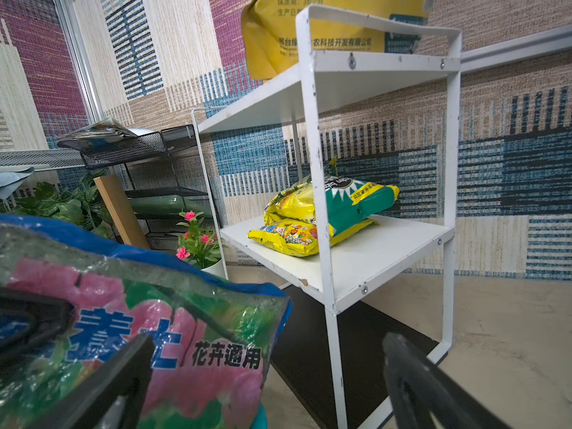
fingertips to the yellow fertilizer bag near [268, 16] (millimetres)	219
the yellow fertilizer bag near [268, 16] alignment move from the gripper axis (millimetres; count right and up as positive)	-2, 133
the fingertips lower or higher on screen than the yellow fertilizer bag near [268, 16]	lower
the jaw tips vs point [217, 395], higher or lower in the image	higher
